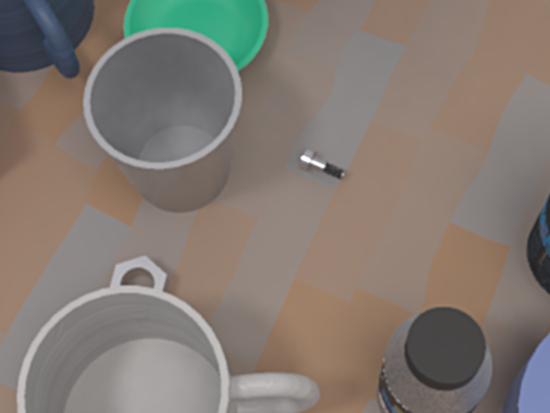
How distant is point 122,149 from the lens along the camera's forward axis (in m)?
0.52

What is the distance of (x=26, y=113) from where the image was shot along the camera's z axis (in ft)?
1.85

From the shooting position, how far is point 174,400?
498 millimetres

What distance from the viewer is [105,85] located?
491 millimetres

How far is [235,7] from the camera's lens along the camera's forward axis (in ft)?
1.90

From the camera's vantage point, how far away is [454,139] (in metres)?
0.55
